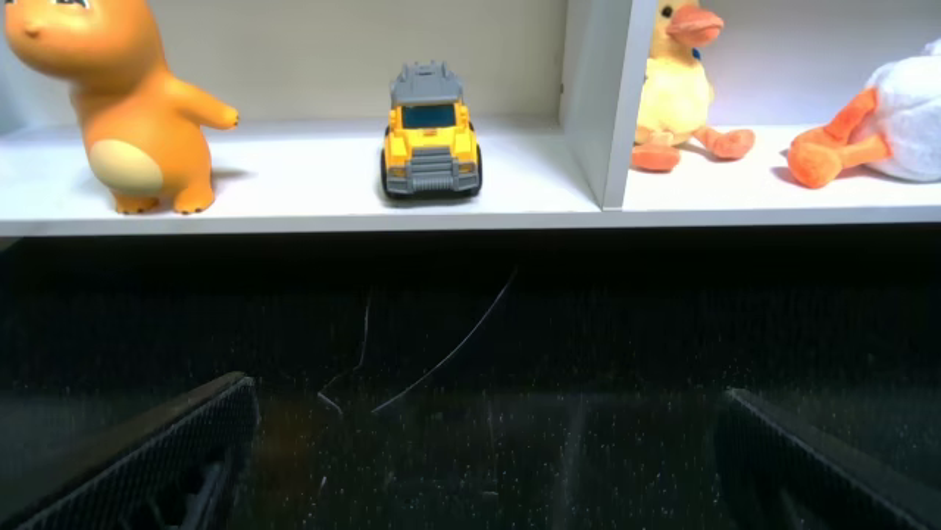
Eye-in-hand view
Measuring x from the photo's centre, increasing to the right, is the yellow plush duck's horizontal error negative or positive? positive
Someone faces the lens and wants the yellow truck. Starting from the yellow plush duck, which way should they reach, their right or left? right
